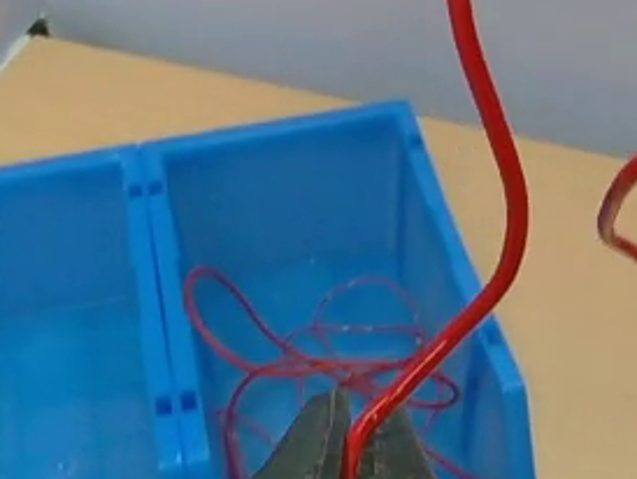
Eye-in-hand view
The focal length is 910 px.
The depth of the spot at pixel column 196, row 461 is 37.6 cm.
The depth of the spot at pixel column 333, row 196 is 55.2 cm.
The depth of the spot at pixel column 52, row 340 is 55.4 cm.
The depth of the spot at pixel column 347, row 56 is 71.5 cm.
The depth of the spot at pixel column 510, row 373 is 39.8 cm.
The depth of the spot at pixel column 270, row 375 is 53.0 cm.
